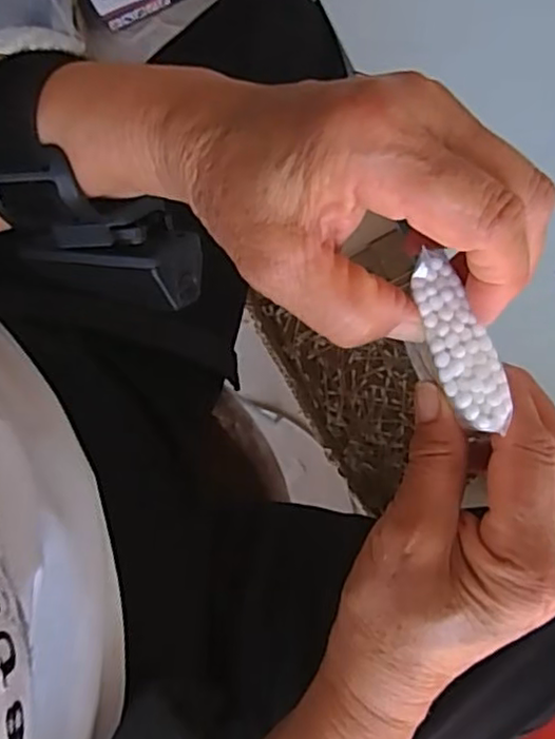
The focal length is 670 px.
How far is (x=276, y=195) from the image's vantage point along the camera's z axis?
0.189 m

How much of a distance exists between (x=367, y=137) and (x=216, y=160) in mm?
54

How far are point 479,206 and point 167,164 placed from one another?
0.339 feet

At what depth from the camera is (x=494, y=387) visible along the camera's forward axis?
20.3 cm

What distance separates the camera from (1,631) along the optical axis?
0.648ft

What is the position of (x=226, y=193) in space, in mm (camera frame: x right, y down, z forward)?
(-13, -52, 200)

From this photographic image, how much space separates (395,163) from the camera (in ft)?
0.553

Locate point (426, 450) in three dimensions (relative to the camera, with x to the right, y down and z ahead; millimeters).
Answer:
(55, 28, 235)

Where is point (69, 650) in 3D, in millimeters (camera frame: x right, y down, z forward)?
(-74, 106, 280)

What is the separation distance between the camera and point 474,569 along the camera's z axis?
0.209m

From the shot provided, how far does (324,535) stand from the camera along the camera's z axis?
40.8cm

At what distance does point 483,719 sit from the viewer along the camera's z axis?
0.341m

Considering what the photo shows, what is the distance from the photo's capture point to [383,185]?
0.173 m

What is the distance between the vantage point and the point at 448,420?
238mm
